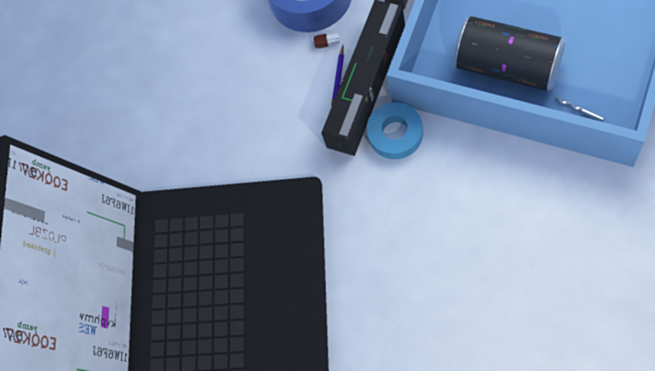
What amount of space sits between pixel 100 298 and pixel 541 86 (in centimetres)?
57.3

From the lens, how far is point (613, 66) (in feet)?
3.691

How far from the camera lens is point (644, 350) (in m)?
1.004

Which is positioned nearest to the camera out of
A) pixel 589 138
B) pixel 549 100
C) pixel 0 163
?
pixel 0 163

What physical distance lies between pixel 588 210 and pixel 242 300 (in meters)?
0.417

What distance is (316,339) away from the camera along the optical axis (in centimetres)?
104.9

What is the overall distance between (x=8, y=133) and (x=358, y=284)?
1.700ft

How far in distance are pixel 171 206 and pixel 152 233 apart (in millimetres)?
39

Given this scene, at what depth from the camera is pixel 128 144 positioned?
1.189m

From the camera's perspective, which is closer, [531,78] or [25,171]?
[25,171]

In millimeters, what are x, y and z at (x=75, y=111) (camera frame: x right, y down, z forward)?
(-335, -98, 1219)

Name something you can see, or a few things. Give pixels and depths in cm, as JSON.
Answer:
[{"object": "plug", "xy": [325, 40], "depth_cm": 118.7}]

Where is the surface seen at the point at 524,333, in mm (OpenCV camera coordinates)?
(221, 166, 1029)

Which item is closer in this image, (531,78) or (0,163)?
(0,163)

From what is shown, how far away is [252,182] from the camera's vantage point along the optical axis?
113.3 cm

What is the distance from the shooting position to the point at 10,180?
974mm

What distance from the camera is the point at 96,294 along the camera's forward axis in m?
1.045

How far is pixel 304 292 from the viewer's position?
1.071m
